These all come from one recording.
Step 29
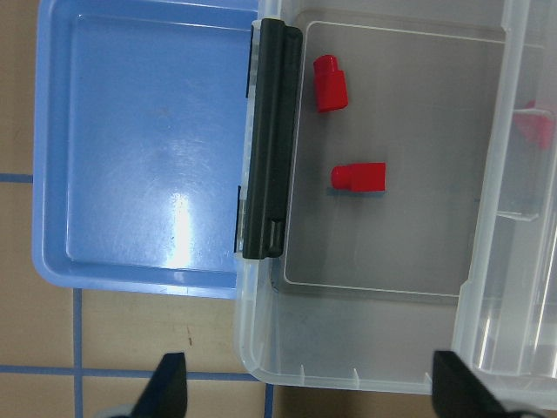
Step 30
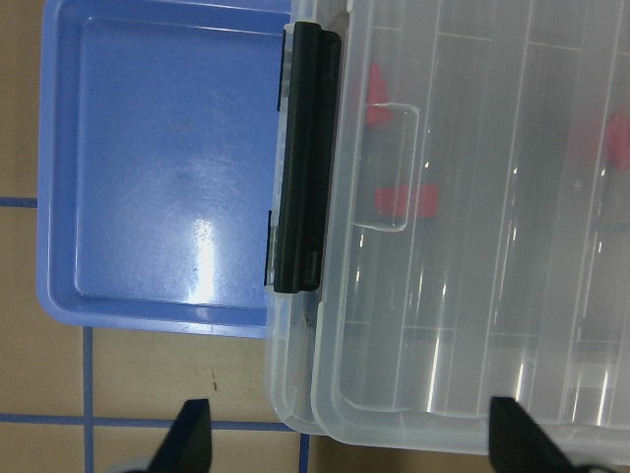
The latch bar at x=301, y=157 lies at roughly 30.1 cm from the camera.
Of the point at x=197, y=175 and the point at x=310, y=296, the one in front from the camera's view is the point at x=310, y=296.
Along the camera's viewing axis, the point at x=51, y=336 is 48.2 cm out.
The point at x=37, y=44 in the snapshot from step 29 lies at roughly 42.8 cm from the camera.
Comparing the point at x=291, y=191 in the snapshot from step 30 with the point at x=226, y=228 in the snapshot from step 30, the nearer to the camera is the point at x=291, y=191 in the snapshot from step 30.
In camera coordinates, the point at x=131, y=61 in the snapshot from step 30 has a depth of 45.2 cm.
